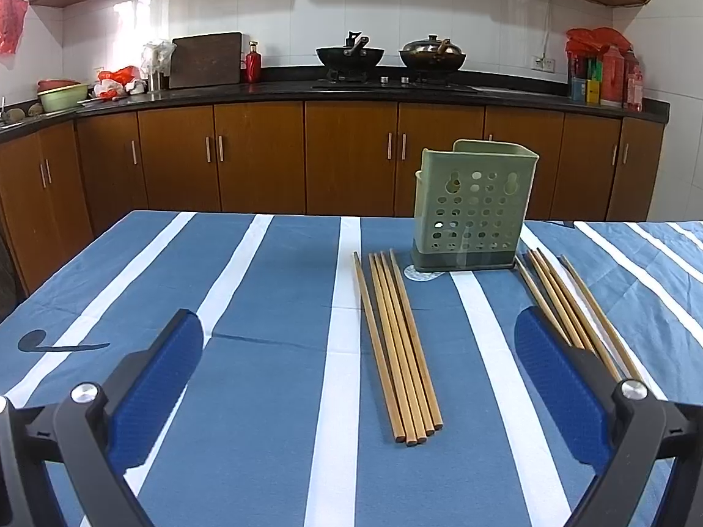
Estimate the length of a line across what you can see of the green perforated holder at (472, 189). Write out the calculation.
Physical span ≈ 15.3 cm
Edges: (472, 269), (478, 141)
Span in pixels = √((478 − 472)² + (269 − 141)²) = 128 px
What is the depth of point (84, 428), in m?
0.05
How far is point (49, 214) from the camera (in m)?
1.20
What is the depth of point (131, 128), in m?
1.41
